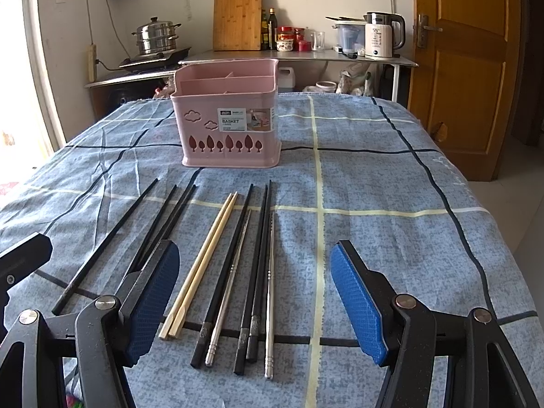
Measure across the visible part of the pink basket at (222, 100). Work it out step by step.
True size ≈ 14.2 cm
Edges: (175, 115), (275, 112)
Apparent size = sqrt((275 - 175)^2 + (115 - 112)^2) = 100 px
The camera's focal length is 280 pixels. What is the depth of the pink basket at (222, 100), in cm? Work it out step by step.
Distance = focal length * true size / apparent size = 280 * 14.2 / 100 = 39.8 cm
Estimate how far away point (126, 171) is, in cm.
41.6
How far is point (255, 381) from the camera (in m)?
0.155
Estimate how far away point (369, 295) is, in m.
0.077
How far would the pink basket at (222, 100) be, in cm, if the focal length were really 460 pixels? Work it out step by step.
Distance = focal length * true size / apparent size = 460 * 14.2 / 100 = 65.3 cm
